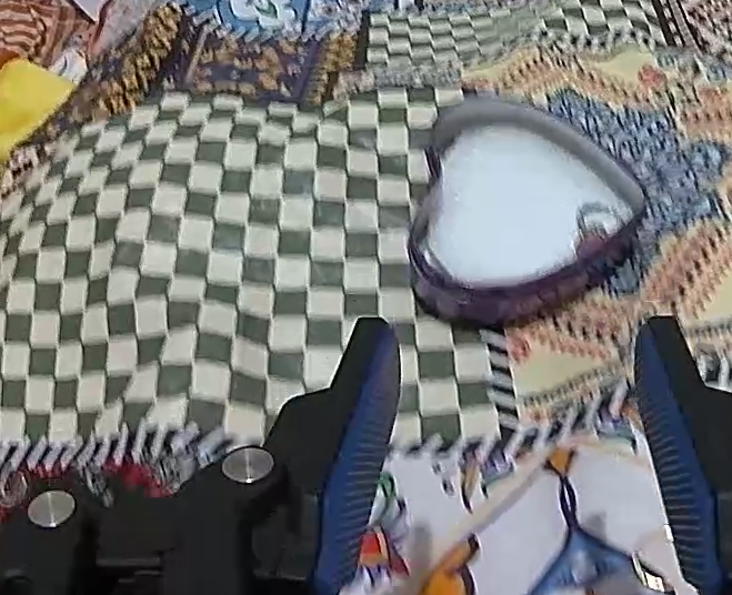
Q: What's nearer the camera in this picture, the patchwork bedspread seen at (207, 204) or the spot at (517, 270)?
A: The spot at (517, 270).
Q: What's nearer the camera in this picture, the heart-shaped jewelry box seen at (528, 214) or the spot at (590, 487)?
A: The spot at (590, 487).
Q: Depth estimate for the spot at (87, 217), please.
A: Approximately 29.7 cm.
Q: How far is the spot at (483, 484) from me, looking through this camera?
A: Approximately 22.1 cm.
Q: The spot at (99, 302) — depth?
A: Approximately 27.8 cm.
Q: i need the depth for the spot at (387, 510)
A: Approximately 22.4 cm.
